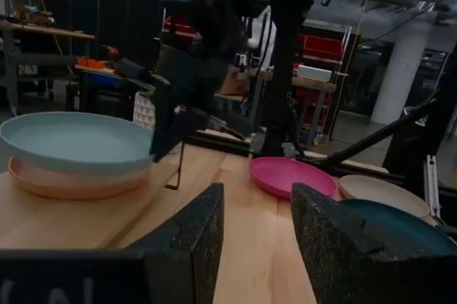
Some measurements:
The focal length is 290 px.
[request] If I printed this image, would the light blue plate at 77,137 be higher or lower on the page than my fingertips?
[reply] In the image, the light blue plate at 77,137 appears higher than the fingertips.
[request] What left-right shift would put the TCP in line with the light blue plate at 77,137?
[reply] The lateral move that lines the hand up with the light blue plate at 77,137 is 26.2 cm left.
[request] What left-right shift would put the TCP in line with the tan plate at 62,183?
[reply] The lateral move that lines the hand up with the tan plate at 62,183 is 21.6 cm left.
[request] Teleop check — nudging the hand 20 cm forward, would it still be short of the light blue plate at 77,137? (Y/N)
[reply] Y
